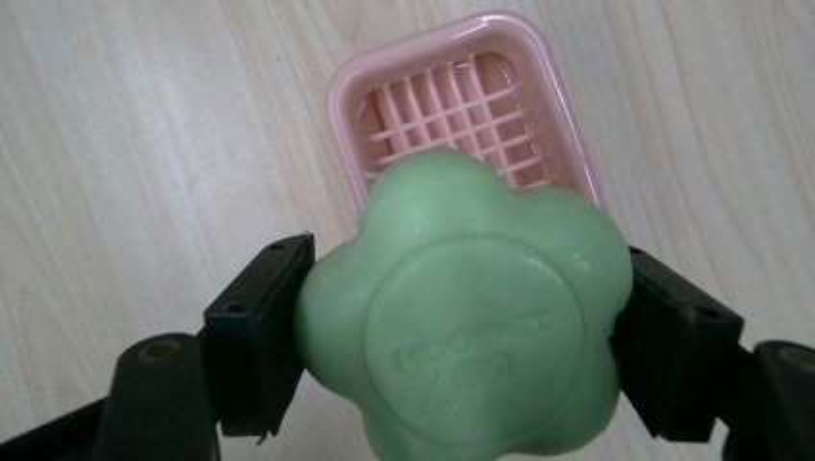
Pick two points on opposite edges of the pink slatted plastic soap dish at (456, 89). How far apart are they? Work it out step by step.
Physical size ≈ 8.1 cm
Opposite edges: (346, 173), (566, 100)
Size in the image = √((566 − 346)² + (173 − 100)²) = 232 px
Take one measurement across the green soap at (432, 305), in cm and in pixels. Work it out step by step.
Physical size ≈ 5.7 cm
Opposite edges: (303, 290), (612, 328)
Size in the image = √((612 − 303)² + (328 − 290)²) = 311 px
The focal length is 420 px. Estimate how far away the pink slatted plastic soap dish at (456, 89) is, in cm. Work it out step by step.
Distance = focal length × physical size / size in the image = 420 × 8.1 / 232 = 14.7 cm
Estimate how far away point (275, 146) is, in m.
0.177
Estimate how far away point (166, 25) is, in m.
0.175
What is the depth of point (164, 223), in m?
0.177
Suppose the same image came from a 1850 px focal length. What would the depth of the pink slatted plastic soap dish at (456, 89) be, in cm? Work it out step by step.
Distance = focal length × physical size / size in the image = 1850 × 8.1 / 232 = 64.6 cm
